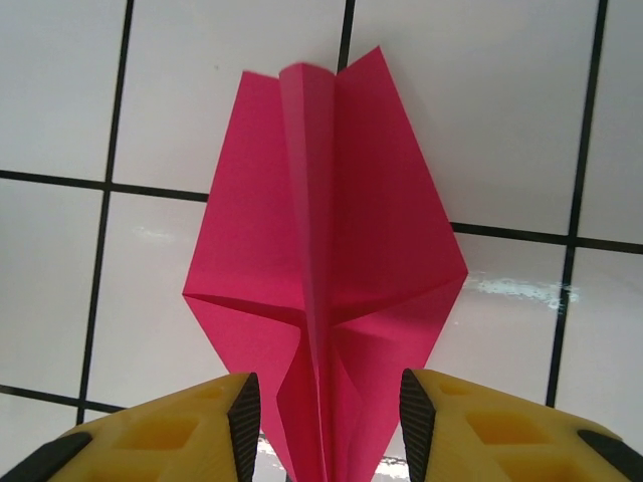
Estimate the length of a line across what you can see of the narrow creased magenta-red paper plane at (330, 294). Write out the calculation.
Real size ≈ 16.5 cm
Endpoints: (243, 75), (388, 441)
Apparent size = √((388 - 243)² + (441 - 75)²) = 394 px
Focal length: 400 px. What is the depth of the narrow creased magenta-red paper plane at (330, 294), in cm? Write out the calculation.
Distance from the camera = focal length · real size / apparent size = 400 · 16.5 / 394 = 16.8 cm
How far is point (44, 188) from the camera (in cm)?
18.3
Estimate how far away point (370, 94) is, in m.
0.165
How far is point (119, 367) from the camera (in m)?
0.179
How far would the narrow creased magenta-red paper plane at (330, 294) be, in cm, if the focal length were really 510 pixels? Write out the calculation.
Distance from the camera = focal length · real size / apparent size = 510 · 16.5 / 394 = 21.4 cm
